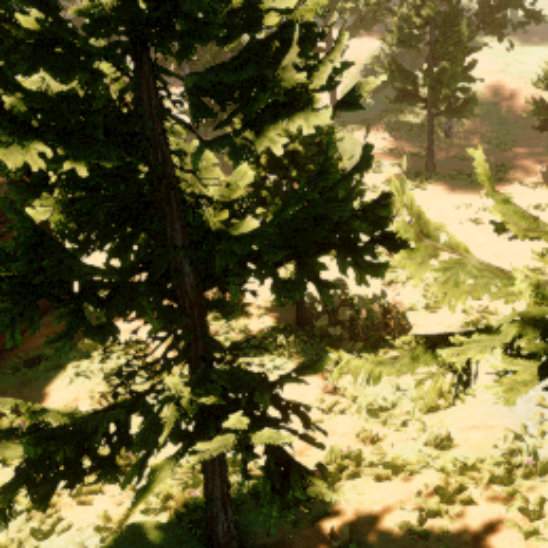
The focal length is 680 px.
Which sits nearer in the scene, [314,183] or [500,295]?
[500,295]

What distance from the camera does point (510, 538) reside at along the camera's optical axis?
7949 mm

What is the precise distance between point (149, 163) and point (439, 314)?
1020 cm

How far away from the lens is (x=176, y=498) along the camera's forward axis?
383 inches

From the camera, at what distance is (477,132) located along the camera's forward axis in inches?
1337

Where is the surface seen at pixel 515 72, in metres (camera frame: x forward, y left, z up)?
(36.52, -13.92, 11.69)

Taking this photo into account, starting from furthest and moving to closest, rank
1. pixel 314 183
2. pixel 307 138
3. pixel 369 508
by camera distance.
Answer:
pixel 307 138 > pixel 369 508 > pixel 314 183

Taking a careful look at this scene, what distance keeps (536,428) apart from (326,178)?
6499 mm

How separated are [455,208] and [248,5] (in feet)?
59.4

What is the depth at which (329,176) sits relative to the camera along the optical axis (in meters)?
7.15

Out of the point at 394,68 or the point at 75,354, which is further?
the point at 394,68

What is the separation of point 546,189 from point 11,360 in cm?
1902

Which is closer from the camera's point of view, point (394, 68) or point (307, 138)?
point (307, 138)

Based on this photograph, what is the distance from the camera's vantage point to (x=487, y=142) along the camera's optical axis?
32814mm

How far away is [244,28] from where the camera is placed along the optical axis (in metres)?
6.09

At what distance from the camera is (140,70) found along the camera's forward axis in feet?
21.0

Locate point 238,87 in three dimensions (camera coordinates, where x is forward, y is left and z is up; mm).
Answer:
(6466, 282, 1755)

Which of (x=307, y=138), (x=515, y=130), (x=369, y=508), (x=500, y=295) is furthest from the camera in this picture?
(x=515, y=130)

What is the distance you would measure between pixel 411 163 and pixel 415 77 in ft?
13.9

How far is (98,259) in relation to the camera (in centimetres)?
2020

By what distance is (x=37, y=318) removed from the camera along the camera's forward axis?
6.03 metres

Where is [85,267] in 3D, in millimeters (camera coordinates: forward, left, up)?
(6623, 1587, 86)

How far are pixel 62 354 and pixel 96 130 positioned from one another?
6.34ft
